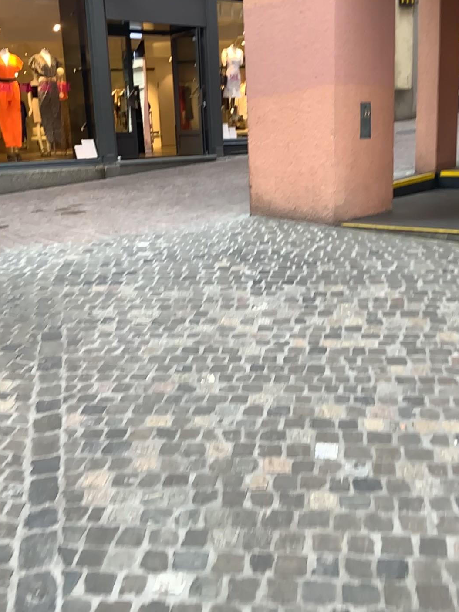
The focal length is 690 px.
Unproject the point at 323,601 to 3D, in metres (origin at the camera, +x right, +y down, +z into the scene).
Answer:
(0.26, 0.81, 1.91)

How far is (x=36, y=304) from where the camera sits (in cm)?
433

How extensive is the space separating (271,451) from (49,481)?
821 millimetres

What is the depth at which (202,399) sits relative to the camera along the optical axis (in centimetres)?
305

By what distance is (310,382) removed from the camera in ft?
10.2

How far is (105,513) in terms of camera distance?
236 cm

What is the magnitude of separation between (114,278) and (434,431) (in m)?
2.69

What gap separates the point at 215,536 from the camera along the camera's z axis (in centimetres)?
220

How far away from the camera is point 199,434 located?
2772mm

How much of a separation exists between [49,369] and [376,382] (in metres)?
1.57

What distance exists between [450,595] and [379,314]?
209cm

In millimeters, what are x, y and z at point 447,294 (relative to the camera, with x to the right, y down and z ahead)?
(1290, -67, 4056)

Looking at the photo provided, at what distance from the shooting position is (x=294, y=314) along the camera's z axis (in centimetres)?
390

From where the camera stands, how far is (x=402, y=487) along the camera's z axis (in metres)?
2.35

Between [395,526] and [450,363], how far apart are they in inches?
48.6

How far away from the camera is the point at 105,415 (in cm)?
297

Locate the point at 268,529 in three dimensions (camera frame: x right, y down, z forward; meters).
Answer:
(0.12, 0.71, 2.21)
